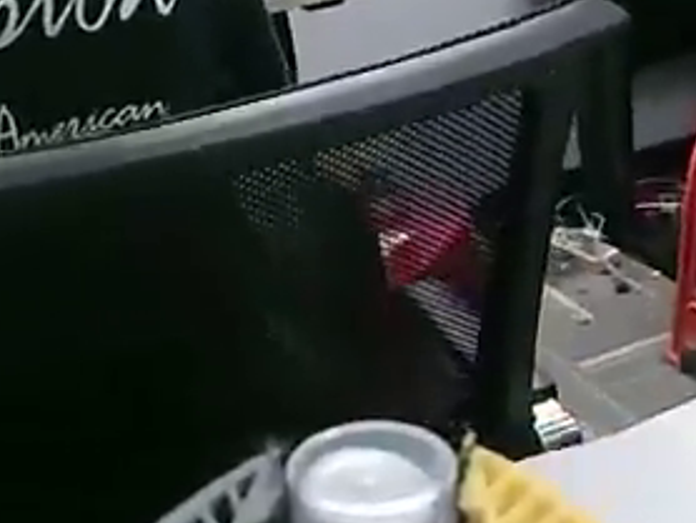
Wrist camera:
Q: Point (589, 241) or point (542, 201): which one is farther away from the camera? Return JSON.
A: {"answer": "point (589, 241)"}
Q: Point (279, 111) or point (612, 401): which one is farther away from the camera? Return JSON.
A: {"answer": "point (612, 401)"}
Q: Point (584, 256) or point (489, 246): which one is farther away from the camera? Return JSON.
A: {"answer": "point (584, 256)"}
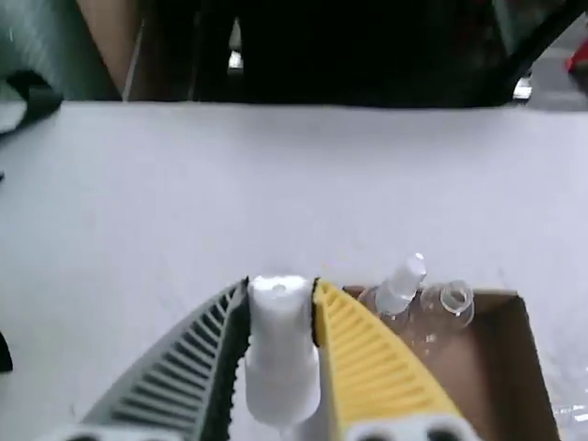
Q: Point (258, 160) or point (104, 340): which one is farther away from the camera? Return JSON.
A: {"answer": "point (258, 160)"}
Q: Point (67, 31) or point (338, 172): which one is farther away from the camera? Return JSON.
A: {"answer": "point (67, 31)"}
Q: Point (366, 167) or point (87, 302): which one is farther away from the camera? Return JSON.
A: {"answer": "point (366, 167)"}
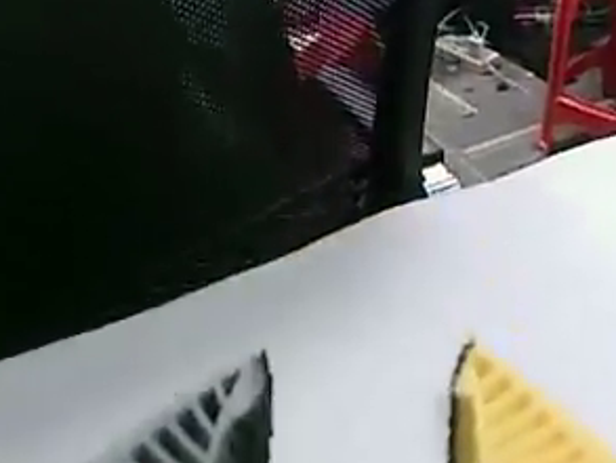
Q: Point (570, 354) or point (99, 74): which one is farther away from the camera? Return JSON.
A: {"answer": "point (99, 74)"}
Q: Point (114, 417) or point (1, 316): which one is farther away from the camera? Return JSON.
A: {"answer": "point (1, 316)"}
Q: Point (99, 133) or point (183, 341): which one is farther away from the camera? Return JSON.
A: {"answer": "point (99, 133)"}
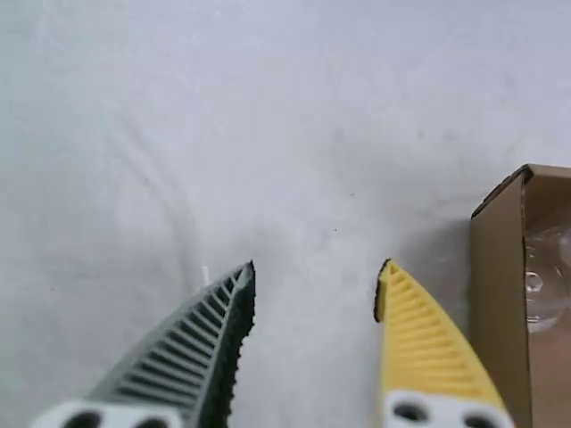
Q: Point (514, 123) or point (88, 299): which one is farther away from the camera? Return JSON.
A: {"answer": "point (514, 123)"}
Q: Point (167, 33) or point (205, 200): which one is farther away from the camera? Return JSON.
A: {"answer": "point (167, 33)"}
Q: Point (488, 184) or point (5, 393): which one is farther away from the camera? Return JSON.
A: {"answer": "point (488, 184)"}
